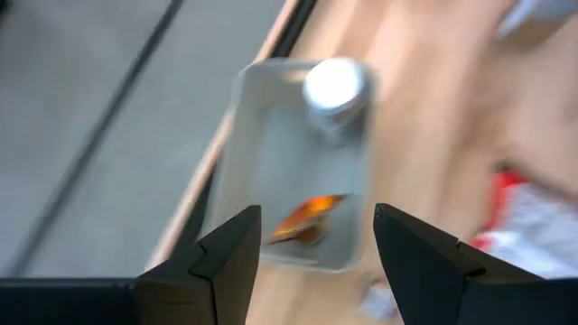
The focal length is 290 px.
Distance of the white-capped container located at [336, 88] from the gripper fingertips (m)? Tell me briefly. The white-capped container located at [336, 88] sits 0.166 metres from the gripper's fingertips.
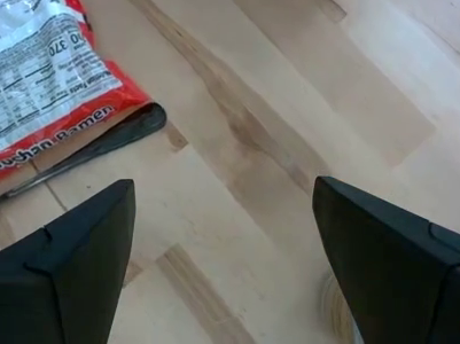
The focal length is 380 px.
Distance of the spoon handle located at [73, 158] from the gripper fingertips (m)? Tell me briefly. The spoon handle located at [73, 158] sits 0.158 metres from the gripper's fingertips.
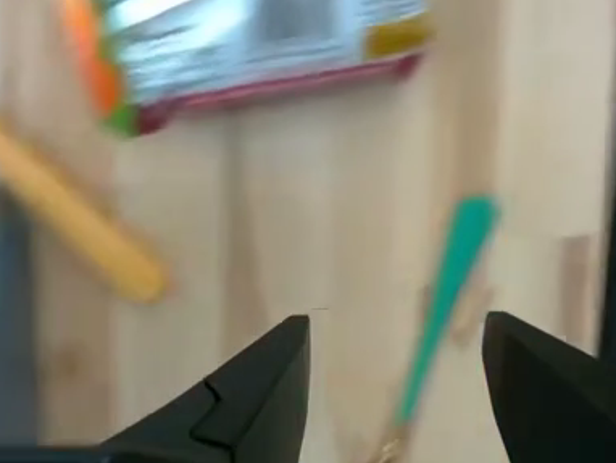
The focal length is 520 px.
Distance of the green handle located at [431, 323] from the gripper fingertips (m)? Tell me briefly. The green handle located at [431, 323] sits 0.143 metres from the gripper's fingertips.
